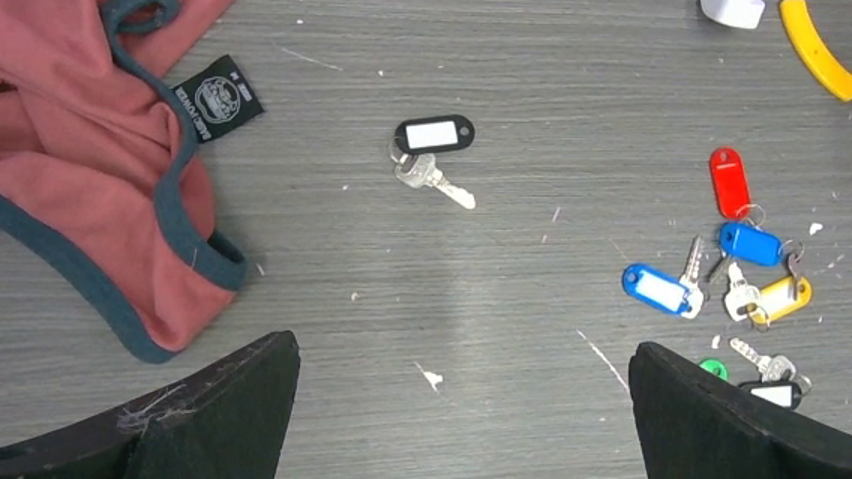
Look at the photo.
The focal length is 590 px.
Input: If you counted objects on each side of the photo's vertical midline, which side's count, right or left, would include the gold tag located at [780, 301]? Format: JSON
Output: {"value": "right"}
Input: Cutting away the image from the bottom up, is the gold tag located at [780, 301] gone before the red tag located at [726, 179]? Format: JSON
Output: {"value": "yes"}
